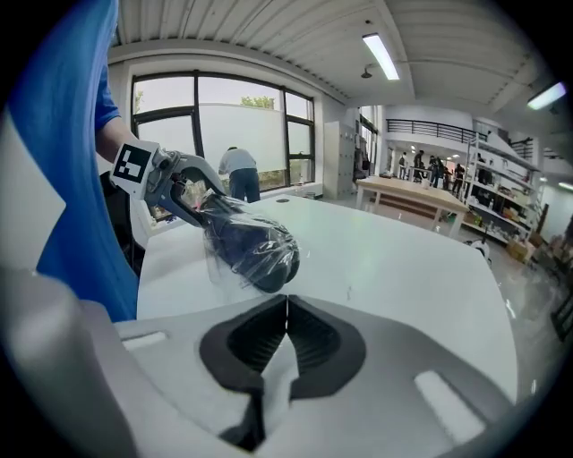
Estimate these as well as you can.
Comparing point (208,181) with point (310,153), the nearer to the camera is point (208,181).
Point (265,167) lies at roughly 2.5 metres from the camera.
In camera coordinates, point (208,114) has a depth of 1.5 metres.
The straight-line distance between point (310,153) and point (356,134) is 1.7 metres.
